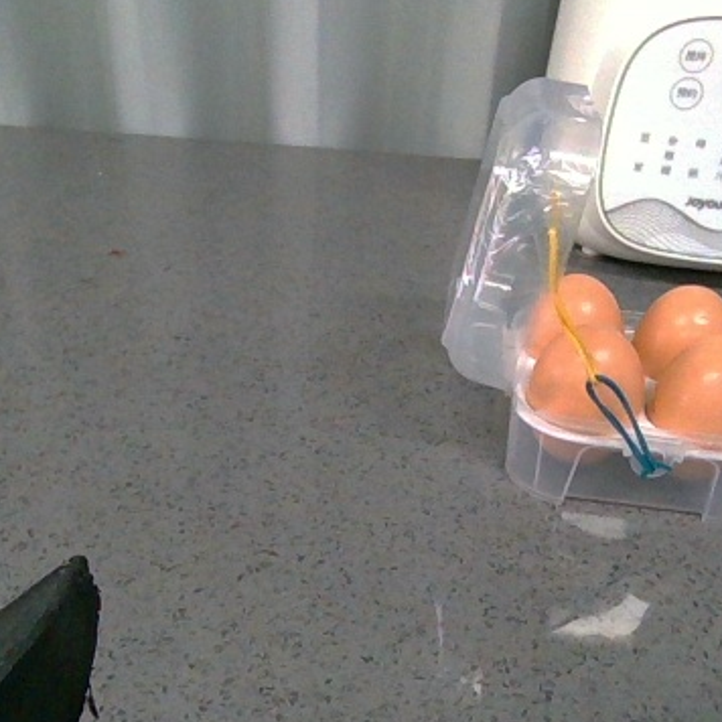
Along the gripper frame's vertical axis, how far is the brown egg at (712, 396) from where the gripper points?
0.070 meters down.
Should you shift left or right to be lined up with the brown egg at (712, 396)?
Right.
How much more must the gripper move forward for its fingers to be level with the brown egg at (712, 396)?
0.180 meters.
